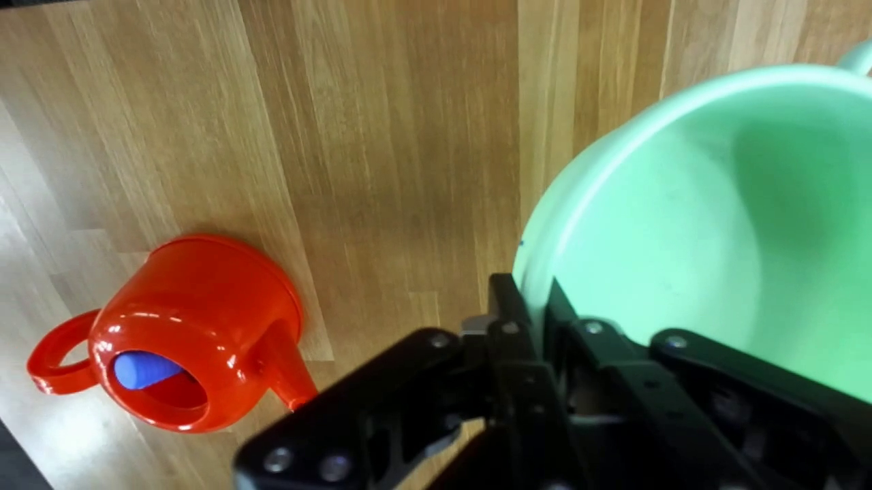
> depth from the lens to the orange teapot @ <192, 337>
266 millimetres.
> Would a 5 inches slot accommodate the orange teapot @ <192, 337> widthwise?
Yep.
